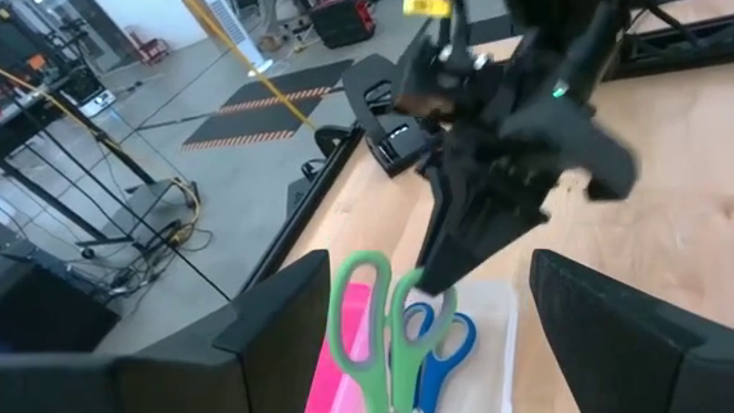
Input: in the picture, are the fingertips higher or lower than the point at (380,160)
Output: lower
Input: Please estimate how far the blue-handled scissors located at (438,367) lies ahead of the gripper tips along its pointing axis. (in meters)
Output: 0.172 meters
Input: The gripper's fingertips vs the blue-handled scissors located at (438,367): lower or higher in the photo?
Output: higher
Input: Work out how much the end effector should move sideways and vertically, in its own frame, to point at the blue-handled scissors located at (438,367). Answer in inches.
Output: right 1.0 inches; down 7.4 inches
